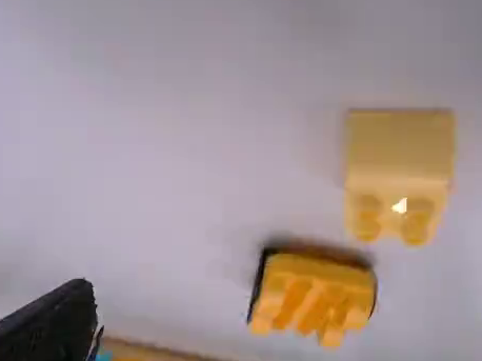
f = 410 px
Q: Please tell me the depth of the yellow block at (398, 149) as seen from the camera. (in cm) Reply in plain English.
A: The estimated depth of the yellow block at (398, 149) from the camera is 12.4 centimetres.
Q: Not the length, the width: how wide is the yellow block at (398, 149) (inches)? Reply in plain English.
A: A gripper closing on the yellow block at (398, 149) needs an opening of about 1.2 inches.
